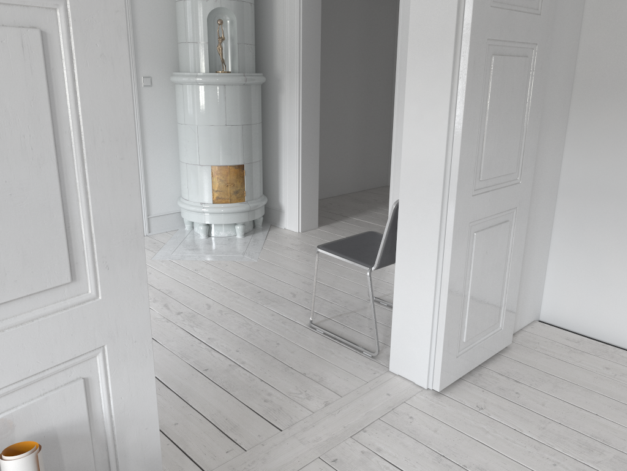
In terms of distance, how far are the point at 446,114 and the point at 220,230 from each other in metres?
2.86

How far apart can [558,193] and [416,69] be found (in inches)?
51.6

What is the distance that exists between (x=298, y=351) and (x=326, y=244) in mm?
594

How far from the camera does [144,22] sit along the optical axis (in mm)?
4264

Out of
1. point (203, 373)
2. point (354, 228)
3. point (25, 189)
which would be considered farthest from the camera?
point (354, 228)

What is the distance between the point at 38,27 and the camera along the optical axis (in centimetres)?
99

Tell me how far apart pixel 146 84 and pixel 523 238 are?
318cm

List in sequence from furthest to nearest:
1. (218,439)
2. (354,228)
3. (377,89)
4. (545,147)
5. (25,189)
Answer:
(377,89) > (354,228) > (545,147) > (218,439) > (25,189)

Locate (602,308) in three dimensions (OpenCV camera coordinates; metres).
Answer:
(1.56, 0.40, 2.93)

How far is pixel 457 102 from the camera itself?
205 cm

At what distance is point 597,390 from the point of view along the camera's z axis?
96.7 inches

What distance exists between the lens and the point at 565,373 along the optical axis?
2.59 metres

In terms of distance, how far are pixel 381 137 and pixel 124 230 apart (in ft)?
18.4

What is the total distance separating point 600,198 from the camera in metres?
2.83

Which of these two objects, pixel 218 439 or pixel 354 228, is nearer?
pixel 218 439

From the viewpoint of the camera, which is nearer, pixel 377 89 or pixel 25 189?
pixel 25 189

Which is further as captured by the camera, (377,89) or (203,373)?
(377,89)

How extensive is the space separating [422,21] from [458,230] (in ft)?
2.73

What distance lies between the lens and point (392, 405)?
2.32 metres

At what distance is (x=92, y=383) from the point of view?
47.9 inches

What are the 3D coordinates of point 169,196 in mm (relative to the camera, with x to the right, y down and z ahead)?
(-1260, -323, 4743)

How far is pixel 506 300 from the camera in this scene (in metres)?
2.67

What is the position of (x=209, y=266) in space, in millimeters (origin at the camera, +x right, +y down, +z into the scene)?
(-758, 238, 3944)
